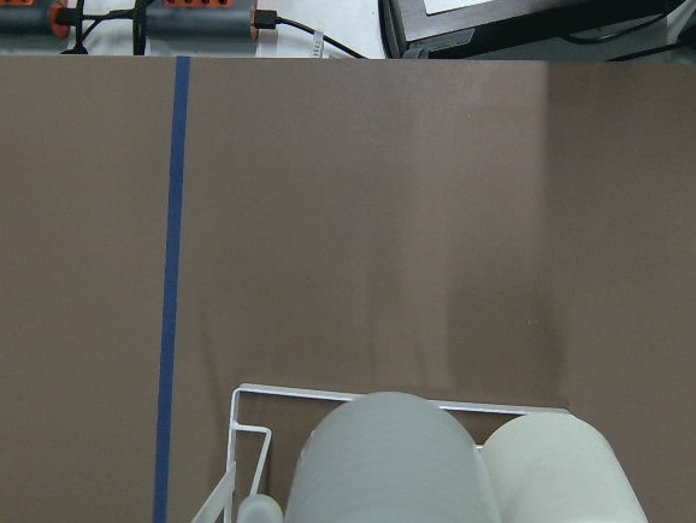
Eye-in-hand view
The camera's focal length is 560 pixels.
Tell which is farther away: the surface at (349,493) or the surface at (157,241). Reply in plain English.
Of the surface at (349,493) and the surface at (157,241), the one with the larger depth is the surface at (157,241).
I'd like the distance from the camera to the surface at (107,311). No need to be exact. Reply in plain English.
The image puts the surface at (107,311) at a depth of 397 millimeters.
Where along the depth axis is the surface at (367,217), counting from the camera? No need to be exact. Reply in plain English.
Along the camera's viewing axis, the surface at (367,217) is 384 millimeters out.
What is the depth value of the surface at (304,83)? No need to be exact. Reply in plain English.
The surface at (304,83) is at a depth of 385 millimeters.
